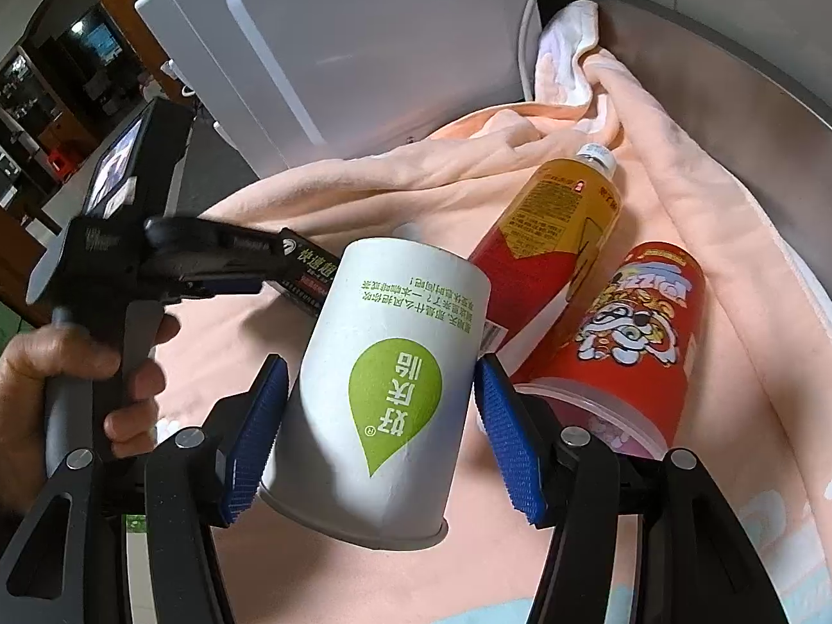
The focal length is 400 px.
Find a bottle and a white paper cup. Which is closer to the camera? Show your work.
Bottle: pixel (538, 252), depth: about 18.9 cm
White paper cup: pixel (360, 466), depth: about 8.8 cm
Comparison: 8.8 < 18.9
Closer to the camera: white paper cup
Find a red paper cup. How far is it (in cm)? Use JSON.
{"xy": [623, 371], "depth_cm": 12.7}
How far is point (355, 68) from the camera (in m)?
0.29
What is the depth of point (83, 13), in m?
3.26
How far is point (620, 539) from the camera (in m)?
0.14
